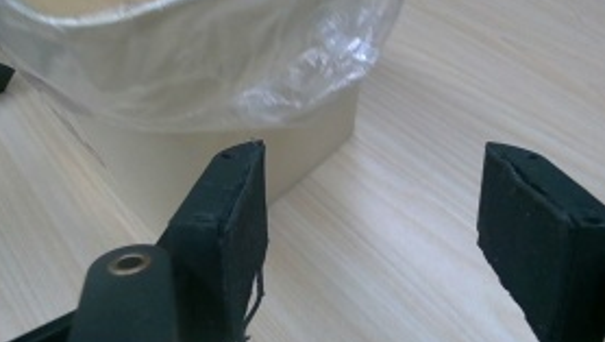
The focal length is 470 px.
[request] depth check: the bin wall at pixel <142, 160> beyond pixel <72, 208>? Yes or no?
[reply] No
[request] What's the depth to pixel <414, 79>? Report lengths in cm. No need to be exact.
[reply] About 33 centimeters.
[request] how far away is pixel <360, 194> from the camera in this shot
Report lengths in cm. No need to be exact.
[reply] Looks like 27 centimeters.
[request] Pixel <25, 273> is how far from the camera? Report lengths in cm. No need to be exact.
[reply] About 25 centimeters.
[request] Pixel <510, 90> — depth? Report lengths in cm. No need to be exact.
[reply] Estimated at 32 centimeters.
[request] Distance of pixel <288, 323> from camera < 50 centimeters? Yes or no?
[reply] Yes
